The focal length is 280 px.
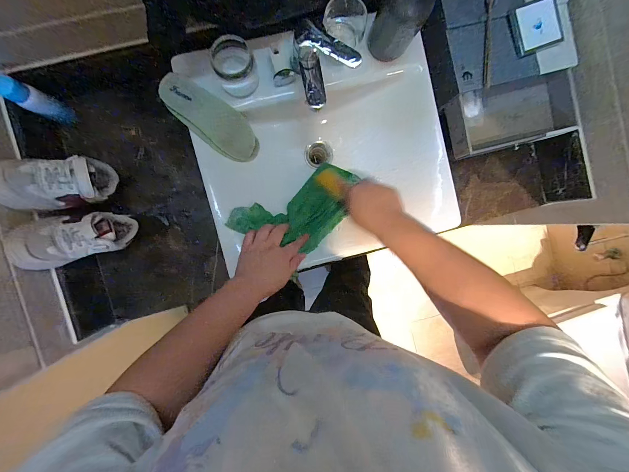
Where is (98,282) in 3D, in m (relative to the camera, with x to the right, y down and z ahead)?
(-0.466, 0.101, 0.602)

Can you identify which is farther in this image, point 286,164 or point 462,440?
point 286,164

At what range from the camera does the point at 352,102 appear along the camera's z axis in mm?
581

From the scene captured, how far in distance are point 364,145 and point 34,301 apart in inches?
26.96

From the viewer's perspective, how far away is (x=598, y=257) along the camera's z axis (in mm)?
1239

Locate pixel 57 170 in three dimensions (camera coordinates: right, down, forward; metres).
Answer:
(-0.464, -0.118, 0.505)

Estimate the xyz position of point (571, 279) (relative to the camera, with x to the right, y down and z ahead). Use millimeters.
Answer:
(1269, 214, 1381)

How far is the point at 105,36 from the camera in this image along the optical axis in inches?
21.68

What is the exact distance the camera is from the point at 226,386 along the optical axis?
0.718 ft

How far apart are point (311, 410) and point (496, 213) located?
694mm

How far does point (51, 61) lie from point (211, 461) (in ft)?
2.447

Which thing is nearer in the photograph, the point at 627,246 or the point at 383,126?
the point at 383,126

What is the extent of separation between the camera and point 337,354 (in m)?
0.252

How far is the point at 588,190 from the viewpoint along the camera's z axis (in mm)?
616

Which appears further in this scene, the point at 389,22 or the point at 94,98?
the point at 94,98

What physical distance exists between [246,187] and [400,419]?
0.494 m

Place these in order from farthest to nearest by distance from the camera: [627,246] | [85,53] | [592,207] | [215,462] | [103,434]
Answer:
[627,246] > [592,207] > [85,53] > [103,434] > [215,462]

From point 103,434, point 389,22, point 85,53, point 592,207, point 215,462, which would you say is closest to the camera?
point 215,462

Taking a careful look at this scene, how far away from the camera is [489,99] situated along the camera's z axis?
581mm

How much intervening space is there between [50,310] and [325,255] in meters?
0.511

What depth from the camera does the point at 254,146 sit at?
22.55 inches

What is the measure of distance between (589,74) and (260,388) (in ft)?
2.564

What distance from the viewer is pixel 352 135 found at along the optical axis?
24.06 inches
